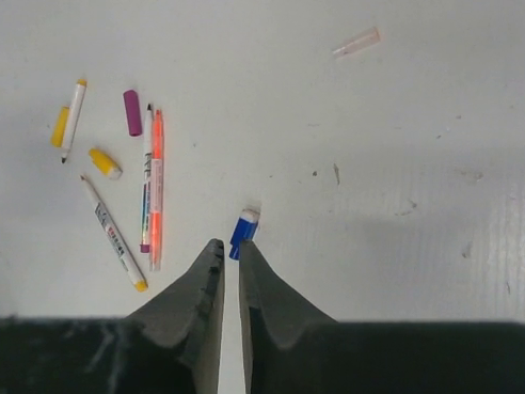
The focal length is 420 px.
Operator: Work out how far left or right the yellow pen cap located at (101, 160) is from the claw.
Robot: Left by 12.6 cm.
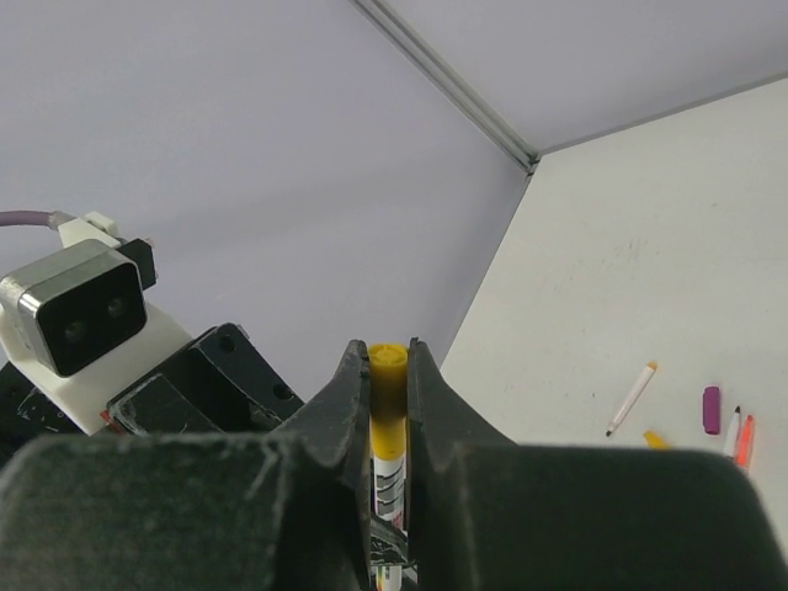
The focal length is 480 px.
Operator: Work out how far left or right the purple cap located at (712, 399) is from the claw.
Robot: Right by 28.0 cm.
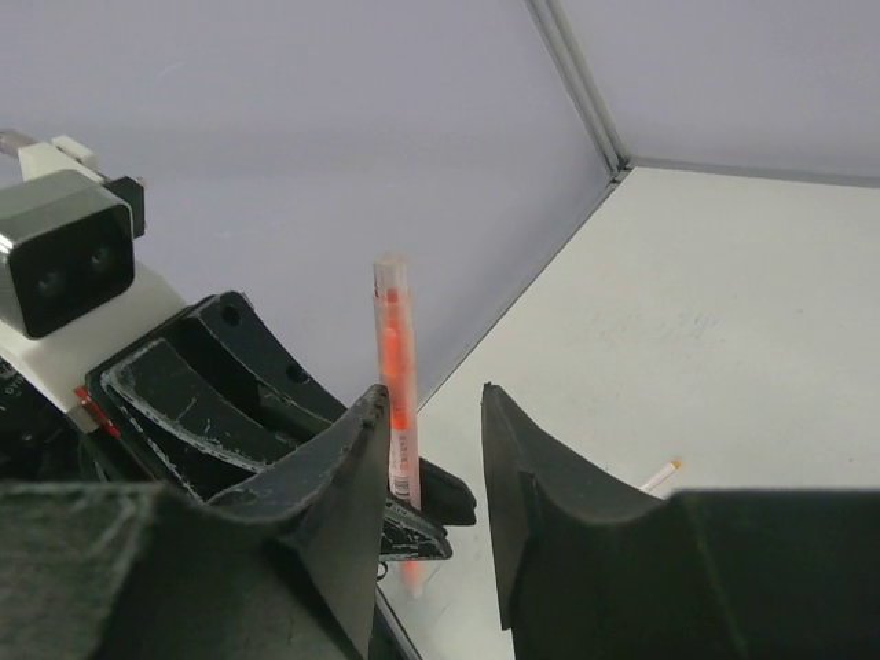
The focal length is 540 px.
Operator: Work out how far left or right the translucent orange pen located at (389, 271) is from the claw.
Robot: Left by 1.1 cm.
